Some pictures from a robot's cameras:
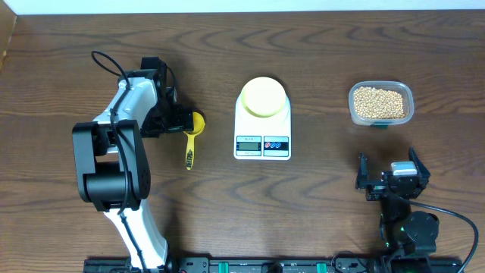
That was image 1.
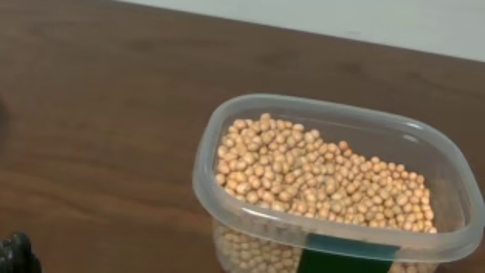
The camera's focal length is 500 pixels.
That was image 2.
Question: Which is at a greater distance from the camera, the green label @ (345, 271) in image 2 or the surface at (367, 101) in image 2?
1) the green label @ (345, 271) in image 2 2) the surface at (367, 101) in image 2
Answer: 2)

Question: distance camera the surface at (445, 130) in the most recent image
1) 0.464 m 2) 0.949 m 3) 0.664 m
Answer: 1)

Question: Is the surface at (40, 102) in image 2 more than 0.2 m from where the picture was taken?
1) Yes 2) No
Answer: 1)

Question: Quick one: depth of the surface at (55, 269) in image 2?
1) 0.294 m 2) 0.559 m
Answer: 1)

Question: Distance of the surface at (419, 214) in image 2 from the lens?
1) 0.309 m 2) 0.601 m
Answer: 1)

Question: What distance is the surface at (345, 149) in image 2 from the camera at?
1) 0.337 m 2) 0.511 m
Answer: 1)

